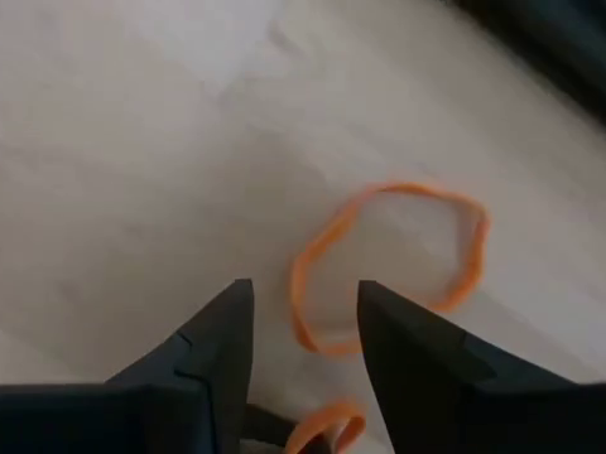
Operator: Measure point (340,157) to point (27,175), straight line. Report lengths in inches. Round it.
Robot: 4
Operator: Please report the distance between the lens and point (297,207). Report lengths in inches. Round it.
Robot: 5
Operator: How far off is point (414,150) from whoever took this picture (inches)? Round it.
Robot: 5
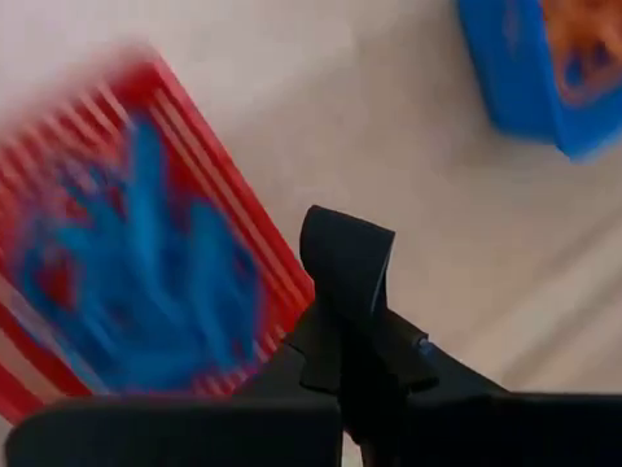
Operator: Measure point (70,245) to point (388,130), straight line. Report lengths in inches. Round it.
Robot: 7
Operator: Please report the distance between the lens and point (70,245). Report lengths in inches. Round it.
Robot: 6
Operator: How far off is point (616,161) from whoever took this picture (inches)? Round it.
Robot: 12
